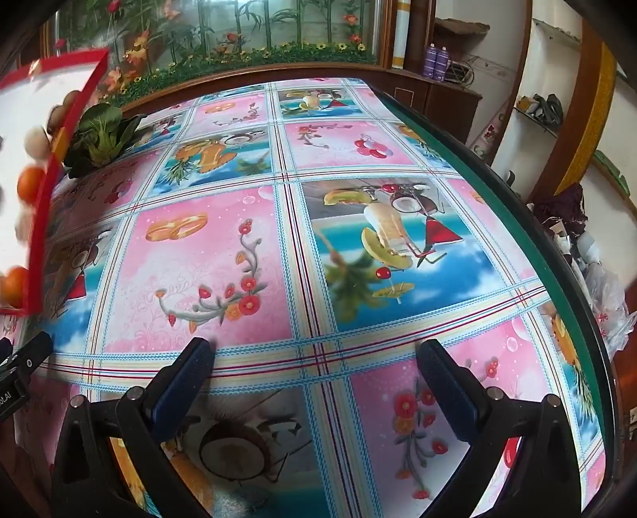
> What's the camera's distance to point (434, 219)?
6.7 in
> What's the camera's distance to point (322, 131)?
10.3 in
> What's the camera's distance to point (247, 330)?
4.7 in
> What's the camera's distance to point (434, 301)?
5.1 in
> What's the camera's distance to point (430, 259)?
5.8 in
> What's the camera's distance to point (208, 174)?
8.0 in
